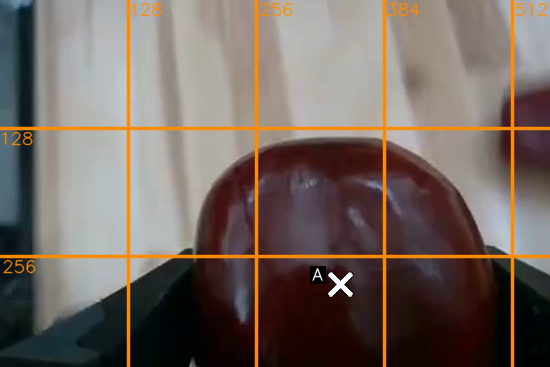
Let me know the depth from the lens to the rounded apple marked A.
Looks like 7.5cm.
